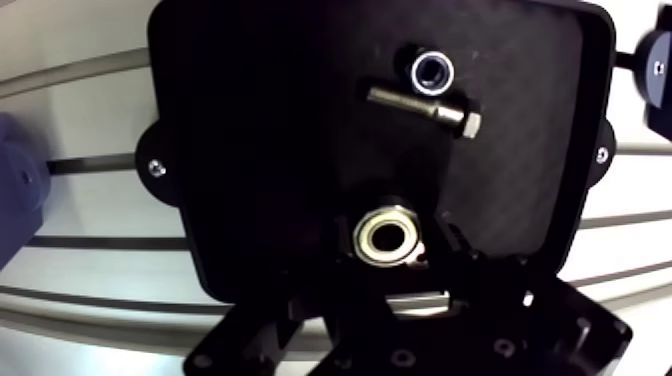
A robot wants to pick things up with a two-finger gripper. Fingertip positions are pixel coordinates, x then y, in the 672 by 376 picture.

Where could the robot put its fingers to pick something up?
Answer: [[407, 136], [450, 27]]

